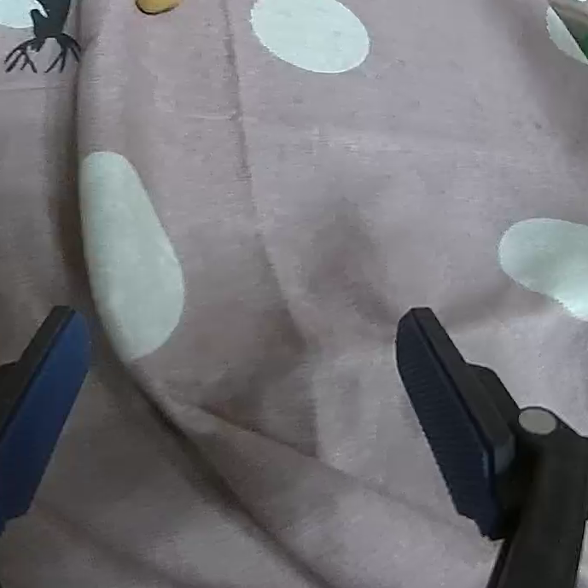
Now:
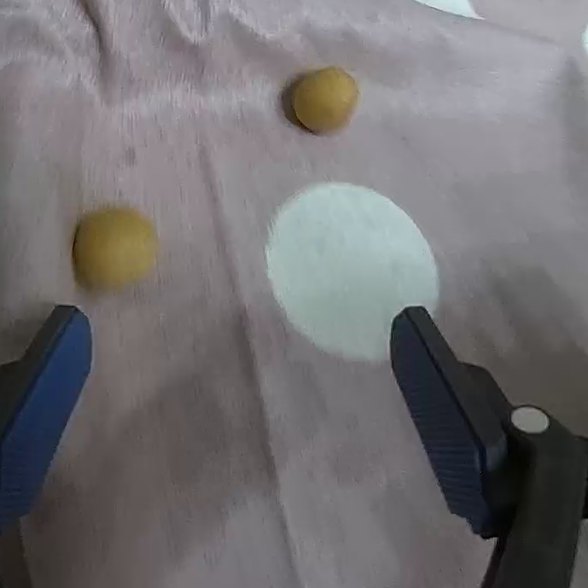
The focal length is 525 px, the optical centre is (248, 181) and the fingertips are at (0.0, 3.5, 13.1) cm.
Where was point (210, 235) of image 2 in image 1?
[216, 1]
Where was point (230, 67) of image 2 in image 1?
out of view
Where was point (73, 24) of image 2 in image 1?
out of view
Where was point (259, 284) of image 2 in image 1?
[244, 25]
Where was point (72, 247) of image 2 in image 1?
out of view
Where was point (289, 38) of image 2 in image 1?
out of view
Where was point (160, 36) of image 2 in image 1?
out of view
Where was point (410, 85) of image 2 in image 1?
out of view
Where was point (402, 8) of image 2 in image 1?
out of view
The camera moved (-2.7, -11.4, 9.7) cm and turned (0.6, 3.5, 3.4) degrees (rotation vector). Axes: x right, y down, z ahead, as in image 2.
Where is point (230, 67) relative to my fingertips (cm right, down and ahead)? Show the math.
Match in image 1: out of view, so can't triangulate
Estimated depth ~ 20.5 cm
Right of the camera = (x - centre x) * depth / focal length = (230 - 248) * 20.5 / 525 = -0.7 cm
Down from the camera = (y - centre y) * depth / focal length = (67 - 181) * 20.5 / 525 = -4.5 cm
Offset = (right, down, depth) - fingertips = (-0.7, -4.5, 20.5) - (0.0, 3.5, 13.1) = (-0.7, -8.0, 7.4) cm
Between the fingers? no
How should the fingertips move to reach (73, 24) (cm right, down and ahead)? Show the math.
Match in image 1: out of view, so can't triangulate
Estimated depth ~ 17.0 cm
Right of the camera ~ -6.1 cm
Down from the camera ~ -5.5 cm
Offset = (right, down, depth) - fingertips = (-6.1, -5.5, 17.0) - (0.0, 3.5, 13.1) = (-6.1, -9.0, 3.9) cm
Between the fingers? no
